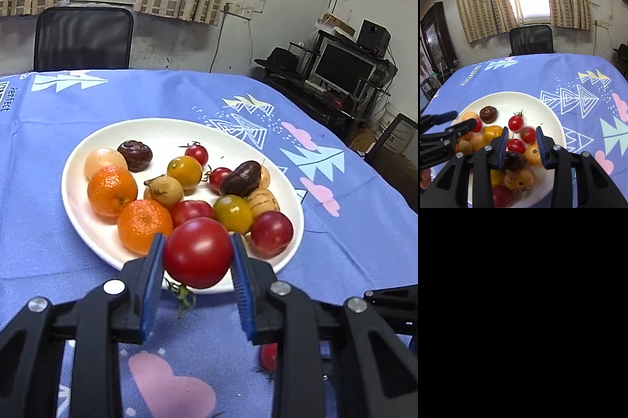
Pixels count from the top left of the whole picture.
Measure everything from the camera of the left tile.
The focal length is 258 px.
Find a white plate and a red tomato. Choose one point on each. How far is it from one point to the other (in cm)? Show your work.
White plate: pixel (112, 133), depth ≈ 29.8 cm
Red tomato: pixel (198, 259), depth ≈ 9.7 cm
Gap in the image plane ≈ 12.9 cm
Depth gap = 29.8 − 9.7 = 20.1 cm
Distance = √(gap in the image plane² + depth gap²) = √(12.9² + 20.1²) = 23.9 cm
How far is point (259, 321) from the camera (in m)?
0.063
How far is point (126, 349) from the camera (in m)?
0.143
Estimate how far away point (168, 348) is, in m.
0.152
